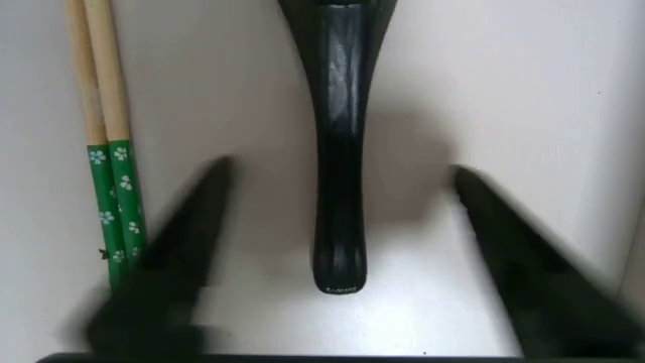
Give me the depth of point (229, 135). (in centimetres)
Around 13.1 centimetres.
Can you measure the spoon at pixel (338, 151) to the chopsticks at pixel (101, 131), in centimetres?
Looks like 9.0 centimetres.
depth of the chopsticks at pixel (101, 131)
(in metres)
Estimated at 0.124 metres.
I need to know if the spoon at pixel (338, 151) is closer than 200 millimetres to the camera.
Yes
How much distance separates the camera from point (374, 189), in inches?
Close to 5.5 inches.
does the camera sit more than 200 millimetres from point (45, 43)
No
